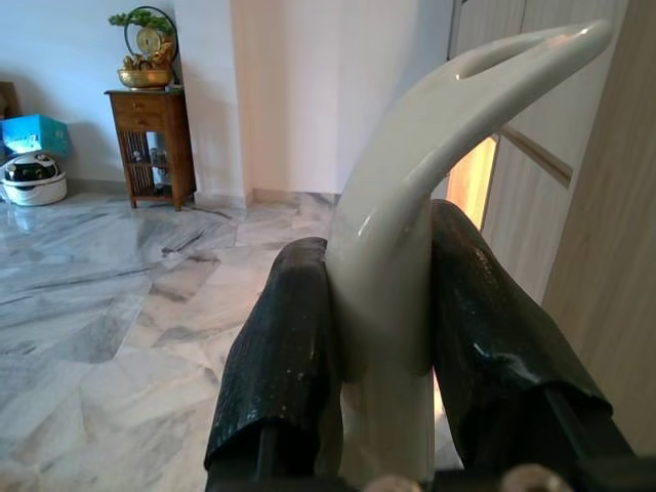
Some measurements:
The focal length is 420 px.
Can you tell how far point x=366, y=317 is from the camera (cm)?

The depth is 7.1 cm.

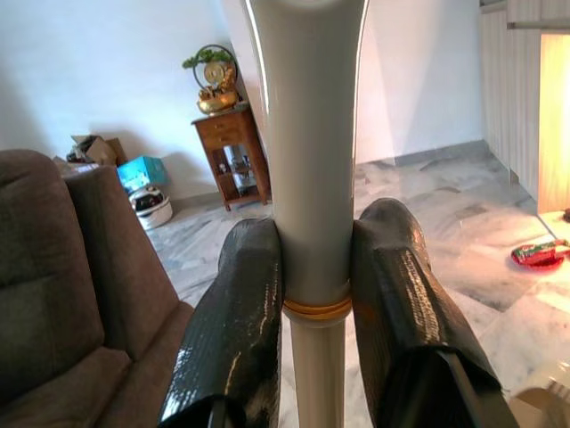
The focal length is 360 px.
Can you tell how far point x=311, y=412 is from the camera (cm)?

The depth is 13.0 cm.

